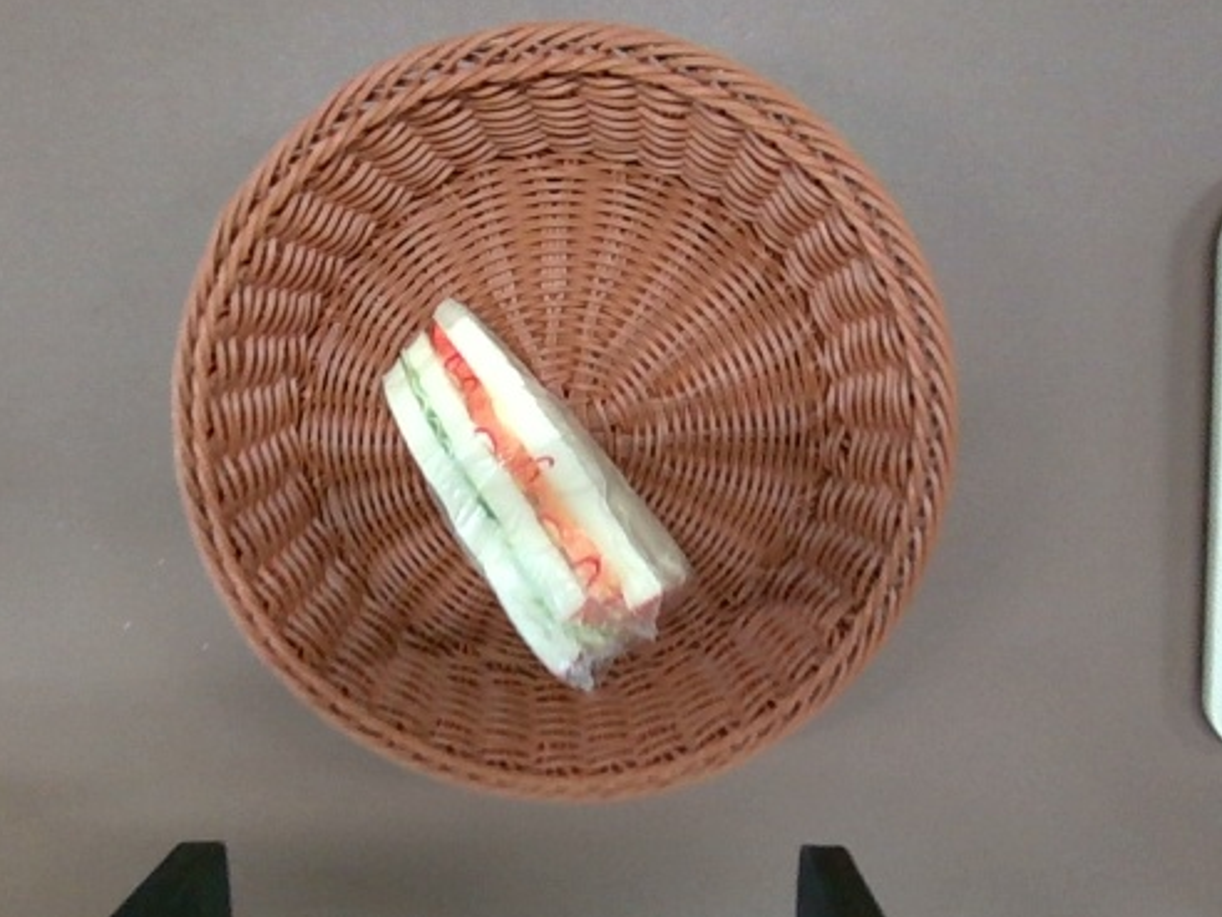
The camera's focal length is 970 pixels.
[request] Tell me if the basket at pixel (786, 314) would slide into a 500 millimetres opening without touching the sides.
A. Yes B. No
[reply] A.
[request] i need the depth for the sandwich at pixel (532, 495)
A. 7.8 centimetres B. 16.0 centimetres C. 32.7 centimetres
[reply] C.
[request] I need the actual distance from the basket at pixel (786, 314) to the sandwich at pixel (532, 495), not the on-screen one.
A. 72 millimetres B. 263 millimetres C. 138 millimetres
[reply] C.
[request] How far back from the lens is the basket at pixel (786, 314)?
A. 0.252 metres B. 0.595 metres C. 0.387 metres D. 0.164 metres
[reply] C.
